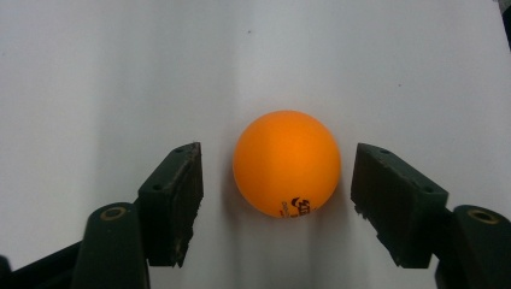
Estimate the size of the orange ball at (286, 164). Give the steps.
Actual span: about 3.9 cm
Opposite edges: (233, 164), (340, 164)
Span in pixels = 340 - 233 = 107 px
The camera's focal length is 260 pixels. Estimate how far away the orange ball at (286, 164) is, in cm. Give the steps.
Distance from the camera = focal length * actual span / span in pixels = 260 * 3.9 / 107 = 9.5 cm
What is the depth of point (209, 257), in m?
0.117
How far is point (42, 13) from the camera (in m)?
0.151
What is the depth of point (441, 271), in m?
0.063
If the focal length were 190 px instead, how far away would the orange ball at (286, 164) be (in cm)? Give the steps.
Distance from the camera = focal length * actual span / span in pixels = 190 * 3.9 / 107 = 6.9 cm
